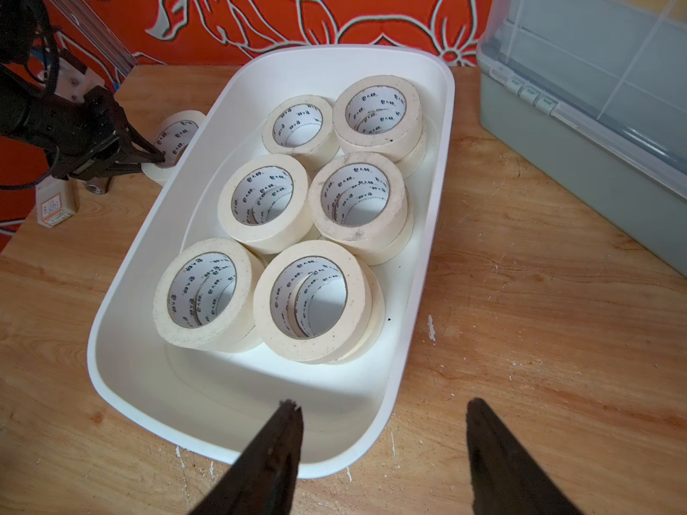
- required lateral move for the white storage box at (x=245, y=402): left
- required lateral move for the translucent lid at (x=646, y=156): right
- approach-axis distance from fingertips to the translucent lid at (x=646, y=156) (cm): 19
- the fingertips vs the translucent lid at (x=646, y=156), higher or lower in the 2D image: lower
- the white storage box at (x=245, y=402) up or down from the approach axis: down
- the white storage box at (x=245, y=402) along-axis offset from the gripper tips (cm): 15
